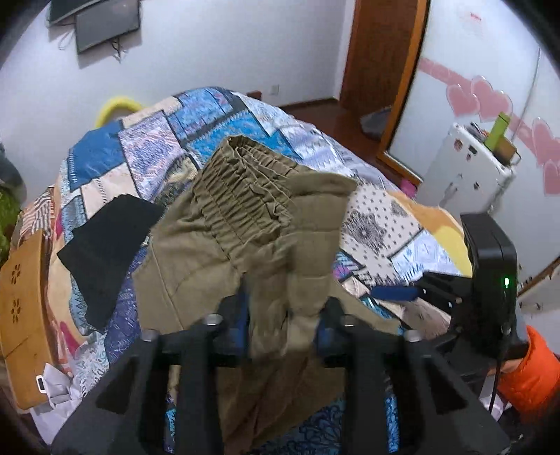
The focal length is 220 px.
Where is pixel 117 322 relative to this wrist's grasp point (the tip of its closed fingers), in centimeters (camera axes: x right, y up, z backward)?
(-22.3, -9.8, -7.7)

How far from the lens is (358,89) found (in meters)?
1.79

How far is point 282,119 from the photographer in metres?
0.56

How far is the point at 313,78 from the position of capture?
1.77 metres

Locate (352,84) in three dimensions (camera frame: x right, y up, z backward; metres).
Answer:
(0.749, 1.476, -1.816)

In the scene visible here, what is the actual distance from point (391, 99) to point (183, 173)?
203.1 centimetres

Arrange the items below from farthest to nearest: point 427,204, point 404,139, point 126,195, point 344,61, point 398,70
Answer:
point 344,61, point 398,70, point 404,139, point 427,204, point 126,195

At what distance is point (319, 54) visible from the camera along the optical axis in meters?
1.57

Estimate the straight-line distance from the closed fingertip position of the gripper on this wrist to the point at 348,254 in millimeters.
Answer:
179

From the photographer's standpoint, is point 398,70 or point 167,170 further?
point 398,70

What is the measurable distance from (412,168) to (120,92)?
1.97m

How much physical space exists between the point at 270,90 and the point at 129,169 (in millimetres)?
1559

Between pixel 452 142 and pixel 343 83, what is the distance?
5.513 feet

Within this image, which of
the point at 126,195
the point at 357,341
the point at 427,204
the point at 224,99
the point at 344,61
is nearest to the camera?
the point at 357,341

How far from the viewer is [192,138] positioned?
0.56 meters

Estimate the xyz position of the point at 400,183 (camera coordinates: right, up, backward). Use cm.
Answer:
(80.0, 28.7, -127.5)

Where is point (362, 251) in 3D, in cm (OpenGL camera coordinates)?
(12.0, -3.7, -30.2)

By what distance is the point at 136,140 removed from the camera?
1.649ft

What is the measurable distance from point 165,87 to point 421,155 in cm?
173.3

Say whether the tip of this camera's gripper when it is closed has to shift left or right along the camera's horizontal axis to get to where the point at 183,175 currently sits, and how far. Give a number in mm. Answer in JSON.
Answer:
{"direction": "left", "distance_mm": 183}

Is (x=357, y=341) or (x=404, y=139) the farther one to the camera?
(x=404, y=139)

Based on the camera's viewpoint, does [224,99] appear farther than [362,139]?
No

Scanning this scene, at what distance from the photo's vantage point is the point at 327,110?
6.570ft

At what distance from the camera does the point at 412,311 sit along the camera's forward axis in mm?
197

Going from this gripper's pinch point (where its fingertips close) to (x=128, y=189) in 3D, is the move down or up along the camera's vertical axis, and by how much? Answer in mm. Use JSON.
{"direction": "up", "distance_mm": 129}

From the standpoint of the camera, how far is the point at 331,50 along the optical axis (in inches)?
62.80

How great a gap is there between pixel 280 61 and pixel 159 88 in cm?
101.2
